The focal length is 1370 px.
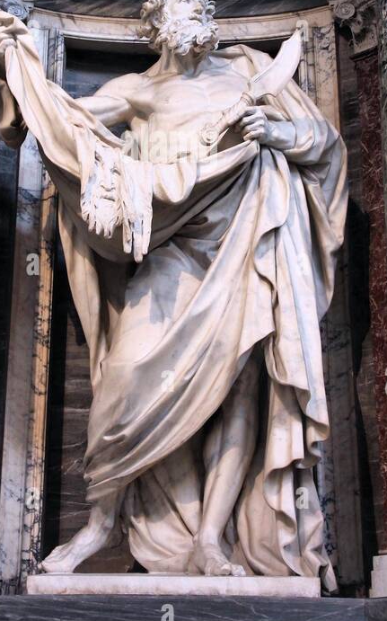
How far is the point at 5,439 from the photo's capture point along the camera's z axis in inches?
241

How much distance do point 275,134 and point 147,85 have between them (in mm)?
831

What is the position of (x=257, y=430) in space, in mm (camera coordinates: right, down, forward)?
(263, 494, 5711)

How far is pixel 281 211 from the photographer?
5638 millimetres

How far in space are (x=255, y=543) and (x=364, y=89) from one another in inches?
87.0

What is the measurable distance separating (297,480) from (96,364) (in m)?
0.96

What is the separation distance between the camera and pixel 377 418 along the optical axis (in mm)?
5941

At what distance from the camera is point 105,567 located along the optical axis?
244 inches

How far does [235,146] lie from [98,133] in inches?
23.1

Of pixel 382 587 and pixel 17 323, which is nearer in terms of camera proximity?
pixel 382 587

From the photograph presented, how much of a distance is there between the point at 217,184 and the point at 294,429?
3.46 feet

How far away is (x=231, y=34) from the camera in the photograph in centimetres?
694

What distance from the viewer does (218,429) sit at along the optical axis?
5.66 m

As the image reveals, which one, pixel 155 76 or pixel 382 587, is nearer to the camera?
pixel 382 587

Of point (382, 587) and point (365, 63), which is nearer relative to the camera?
point (382, 587)

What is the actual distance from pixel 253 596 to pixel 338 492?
116 centimetres

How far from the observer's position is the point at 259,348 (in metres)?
5.65

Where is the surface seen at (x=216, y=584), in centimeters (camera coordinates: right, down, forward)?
(9, 100, 514)

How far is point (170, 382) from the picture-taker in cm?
541

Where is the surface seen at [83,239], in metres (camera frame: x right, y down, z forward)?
(-0.46, -0.30, 5.74)

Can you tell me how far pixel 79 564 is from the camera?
5790mm
